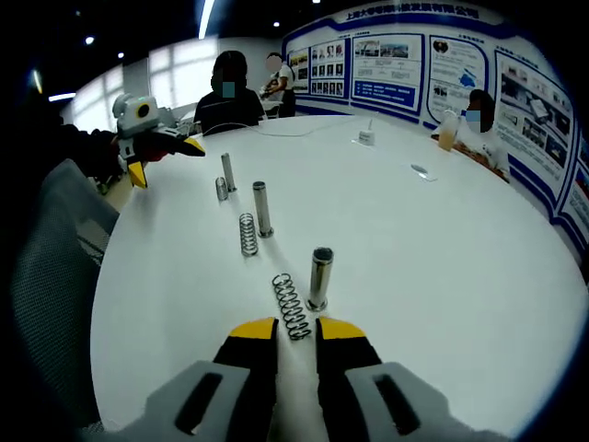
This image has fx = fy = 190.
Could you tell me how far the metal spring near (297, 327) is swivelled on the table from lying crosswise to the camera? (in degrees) 72
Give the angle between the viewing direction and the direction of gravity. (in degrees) 51
